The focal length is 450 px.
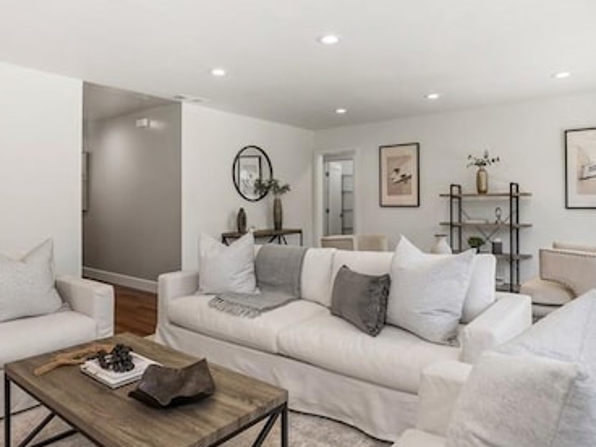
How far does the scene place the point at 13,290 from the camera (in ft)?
9.06

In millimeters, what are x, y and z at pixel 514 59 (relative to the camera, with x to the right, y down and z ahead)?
(1728, -1320, 3491)

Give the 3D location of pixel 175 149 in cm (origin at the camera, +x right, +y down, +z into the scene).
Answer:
(-146, -90, 536)

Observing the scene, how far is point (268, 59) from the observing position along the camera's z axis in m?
3.48

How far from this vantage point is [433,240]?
599 cm

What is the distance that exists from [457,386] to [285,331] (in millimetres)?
1320

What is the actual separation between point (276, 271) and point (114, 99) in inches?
128

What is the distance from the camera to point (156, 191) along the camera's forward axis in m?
5.67

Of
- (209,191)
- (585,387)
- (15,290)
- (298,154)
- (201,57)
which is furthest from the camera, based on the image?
(298,154)

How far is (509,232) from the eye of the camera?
542 centimetres

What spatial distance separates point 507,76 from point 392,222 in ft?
9.05

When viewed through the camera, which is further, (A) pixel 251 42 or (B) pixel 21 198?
(B) pixel 21 198

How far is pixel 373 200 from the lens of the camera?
655cm

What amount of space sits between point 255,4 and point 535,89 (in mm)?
3412

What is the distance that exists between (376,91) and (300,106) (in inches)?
41.7

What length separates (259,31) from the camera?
2887 millimetres

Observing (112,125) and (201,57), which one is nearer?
(201,57)

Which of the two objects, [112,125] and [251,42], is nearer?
[251,42]

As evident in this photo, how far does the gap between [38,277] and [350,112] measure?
4.03 meters

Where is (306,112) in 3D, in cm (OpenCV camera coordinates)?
(12, -144, 568)

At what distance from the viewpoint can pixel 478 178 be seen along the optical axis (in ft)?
17.7

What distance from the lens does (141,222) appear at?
589cm

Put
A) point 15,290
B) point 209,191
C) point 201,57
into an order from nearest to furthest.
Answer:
point 15,290 → point 201,57 → point 209,191
